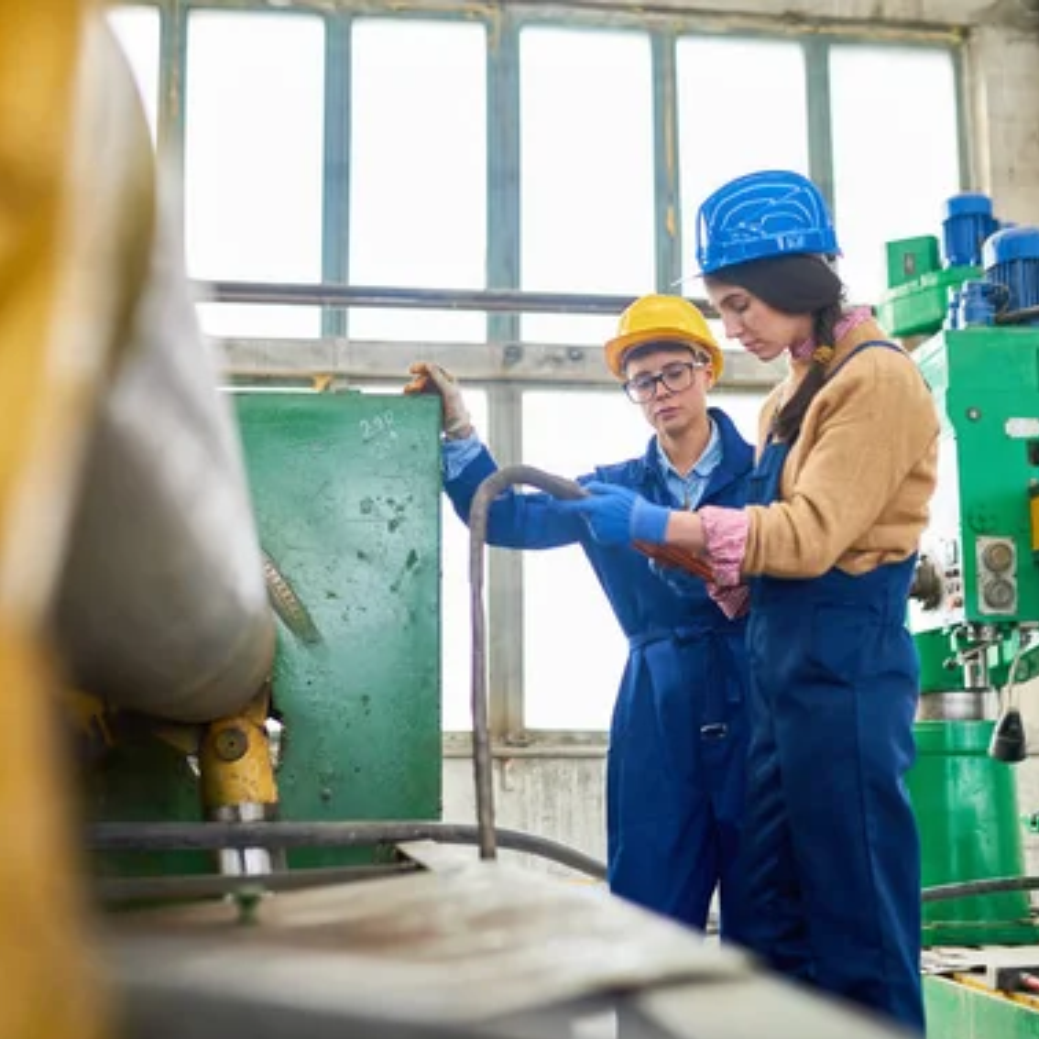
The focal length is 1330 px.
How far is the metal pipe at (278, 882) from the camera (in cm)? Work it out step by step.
Edge pixels: (95, 888), (420, 869)
Actual span ~ 26.5 cm
Apparent span = sqrt((420 - 95)**2 + (888 - 869)**2) = 326 px
Depth = focal length * actual span / apparent span = 1330 * 26.5 / 326 = 108.1 cm
